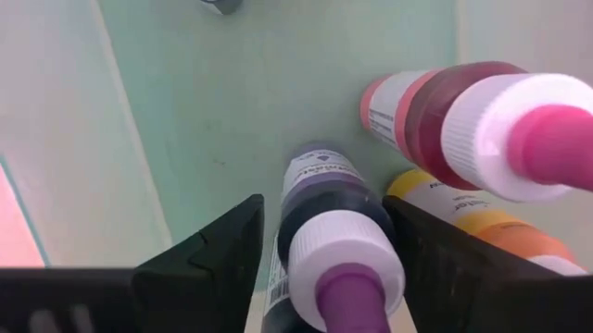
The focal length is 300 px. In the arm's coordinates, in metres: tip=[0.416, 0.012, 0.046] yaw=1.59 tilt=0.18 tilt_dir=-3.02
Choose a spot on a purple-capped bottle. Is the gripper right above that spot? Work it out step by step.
Purple-capped bottle: at (335, 250)
Going straight down, the gripper lands at: (325, 218)
Gap right in the picture ≈ -0.001 m
Gap up in the picture ≈ 0.008 m (measured parallel to the ground, though from here the point appears below the landing spot)
Picture right, in the arm's axes = (cos(yaw), sin(yaw)) = (cos(1.59), sin(1.59)) = (-0.019, 1.000)
Picture up, in the arm's axes = (-sin(yaw), cos(yaw)) = (-1.000, -0.019)
Move = gap right × picture right + gap up × picture up = -0.001 × (-0.019, 1.000) + 0.008 × (-1.000, -0.019) = (-0.008, -0.001) m
New position = tip + move = (0.416, 0.012) + (-0.008, -0.001) = (0.408, 0.011) m
Distance to move = √((-0.008)² + (-0.001)²) = 0.008 m
Lined up (within 0.02 m)? 0.008 < 0.02, so yes
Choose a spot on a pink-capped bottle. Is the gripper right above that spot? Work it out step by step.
Pink-capped bottle: at (500, 115)
Going straight down, the gripper lands at: (325, 218)
Gap right in the picture ≈ 0.031 m
Gap up in the picture ≈ 0.037 m
Picture right, in the arm's axes = (cos(yaw), sin(yaw)) = (cos(1.59), sin(1.59)) = (-0.019, 1.000)
Picture up, in the arm's axes = (-sin(yaw), cos(yaw)) = (-1.000, -0.019)
Move = gap right × picture right + gap up × picture up = 0.031 × (-0.019, 1.000) + 0.037 × (-1.000, -0.019) = (-0.038, 0.030) m
New position = tip + move = (0.416, 0.012) + (-0.038, 0.030) = (0.378, 0.042) m
Distance to move = √((-0.038)² + 0.030²) = 0.048 m
Lined up (within 0.02 m)? 0.048 ≥ 0.02, so no
